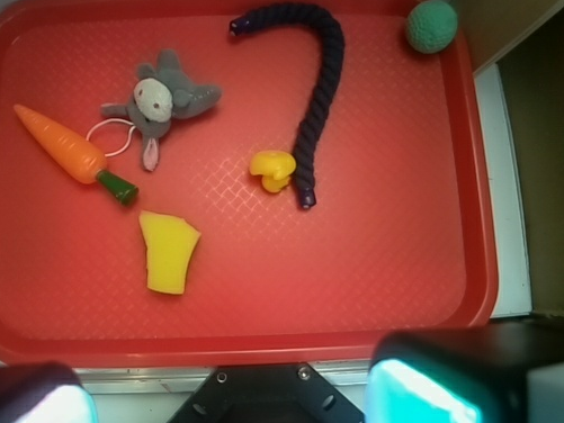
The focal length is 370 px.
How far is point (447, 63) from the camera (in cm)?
31.6
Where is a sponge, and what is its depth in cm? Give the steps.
Position in the image: (168, 253)
Edge pixels: (158, 291), (172, 215)
Size in pixels = √((172 − 158)² + (291 − 215)²) = 77 px
True size ≈ 6.1 cm
Depth = focal length × true size / size in pixels = 370 × 6.1 / 77 = 29.3 cm
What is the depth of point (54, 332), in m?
0.298
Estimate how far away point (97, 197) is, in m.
0.307
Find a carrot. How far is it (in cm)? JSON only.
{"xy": [62, 146], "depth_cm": 29.5}
